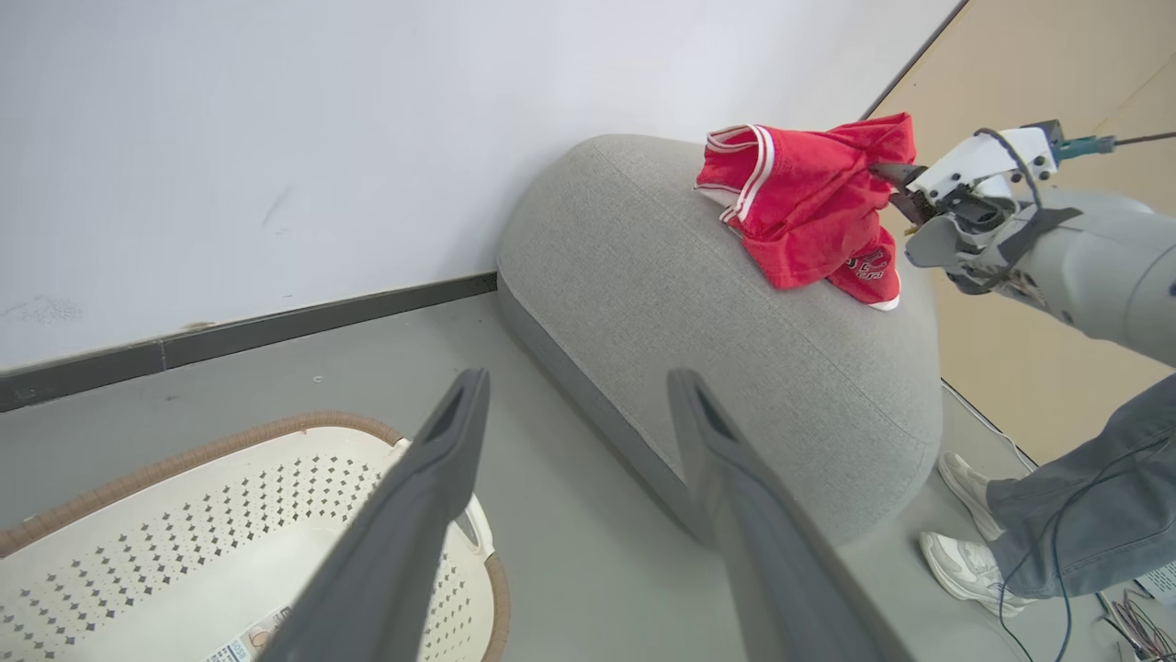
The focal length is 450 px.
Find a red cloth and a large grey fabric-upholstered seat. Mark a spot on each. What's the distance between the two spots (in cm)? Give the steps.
Red cloth: pixel (794, 185), depth ≈ 41.5 cm
Large grey fabric-upholstered seat: pixel (638, 295), depth ≈ 49.0 cm
Difference across the image ≈ 16.8 cm
Depth difference = 49.0 - 41.5 = 7.5 cm
Distance = sqrt(difference across the image^2 + depth difference^2) = sqrt(16.8^2 + 7.5^2) = 18.4 cm
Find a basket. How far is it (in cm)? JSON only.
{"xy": [161, 568], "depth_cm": 30.3}
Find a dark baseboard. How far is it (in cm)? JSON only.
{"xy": [84, 378], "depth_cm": 36.6}
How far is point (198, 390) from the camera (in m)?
0.427
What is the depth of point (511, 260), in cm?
60.2
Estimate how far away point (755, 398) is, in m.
0.445
